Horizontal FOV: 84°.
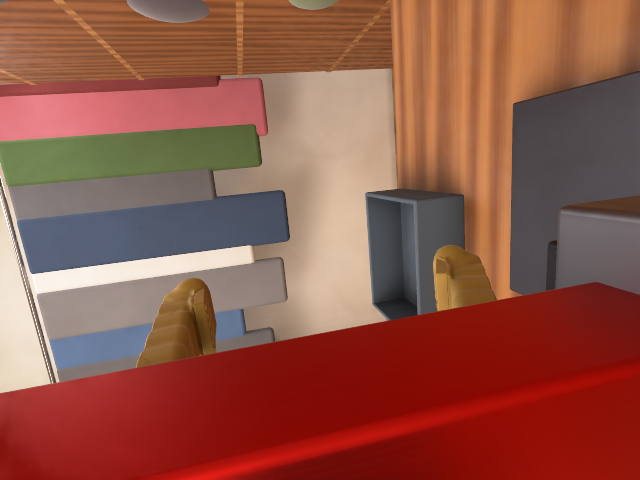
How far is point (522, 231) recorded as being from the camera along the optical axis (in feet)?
0.97

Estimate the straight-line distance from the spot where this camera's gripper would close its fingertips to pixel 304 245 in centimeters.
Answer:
210.7

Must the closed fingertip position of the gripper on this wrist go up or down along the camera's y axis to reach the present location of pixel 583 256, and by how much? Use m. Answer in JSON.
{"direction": "up", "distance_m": 0.029}

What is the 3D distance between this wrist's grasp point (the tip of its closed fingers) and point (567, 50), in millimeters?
242

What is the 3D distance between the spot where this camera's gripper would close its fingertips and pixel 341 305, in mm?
2284

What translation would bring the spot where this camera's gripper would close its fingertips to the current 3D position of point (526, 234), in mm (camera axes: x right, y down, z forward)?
(167, -38, 60)

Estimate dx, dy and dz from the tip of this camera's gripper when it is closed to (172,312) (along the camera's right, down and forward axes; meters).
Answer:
(-0.080, 0.006, -0.042)

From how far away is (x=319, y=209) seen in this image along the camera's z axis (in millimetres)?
2314

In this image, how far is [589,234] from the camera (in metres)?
0.08

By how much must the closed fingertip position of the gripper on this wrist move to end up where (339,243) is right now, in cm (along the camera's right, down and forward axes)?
(12.9, -1.0, 215.4)

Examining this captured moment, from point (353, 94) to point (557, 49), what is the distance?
211.7cm

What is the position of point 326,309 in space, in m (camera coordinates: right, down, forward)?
(0.045, 0.480, 2.452)

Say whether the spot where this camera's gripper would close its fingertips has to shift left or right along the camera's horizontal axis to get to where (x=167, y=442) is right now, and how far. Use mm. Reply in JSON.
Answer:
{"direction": "left", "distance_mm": 20}

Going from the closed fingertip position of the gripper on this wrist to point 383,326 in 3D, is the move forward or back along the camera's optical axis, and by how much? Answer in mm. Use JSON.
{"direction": "back", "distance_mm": 165}

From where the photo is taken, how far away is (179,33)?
103.9cm

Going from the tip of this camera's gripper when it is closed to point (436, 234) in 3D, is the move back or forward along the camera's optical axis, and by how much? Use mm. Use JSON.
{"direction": "forward", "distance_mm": 159}

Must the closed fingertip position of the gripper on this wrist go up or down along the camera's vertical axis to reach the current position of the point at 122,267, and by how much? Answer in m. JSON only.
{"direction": "down", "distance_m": 0.103}

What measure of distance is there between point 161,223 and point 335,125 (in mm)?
1191

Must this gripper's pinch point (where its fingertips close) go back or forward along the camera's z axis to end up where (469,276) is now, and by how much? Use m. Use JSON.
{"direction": "back", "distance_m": 0.050}

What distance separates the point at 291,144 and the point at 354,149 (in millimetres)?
410
